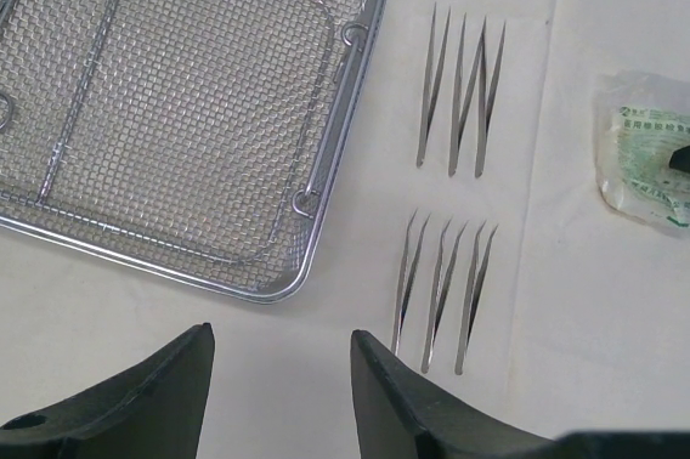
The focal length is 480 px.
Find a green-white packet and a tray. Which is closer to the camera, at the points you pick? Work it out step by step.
Green-white packet: pixel (643, 108), depth ≈ 39.4 cm
Tray: pixel (170, 146), depth ≈ 32.5 cm
Comparison: 32.5 < 39.4
Closer: tray
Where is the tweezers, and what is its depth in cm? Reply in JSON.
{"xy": [429, 94], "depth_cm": 36.6}
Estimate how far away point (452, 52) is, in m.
0.372
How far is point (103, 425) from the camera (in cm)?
7.3
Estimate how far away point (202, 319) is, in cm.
32.6
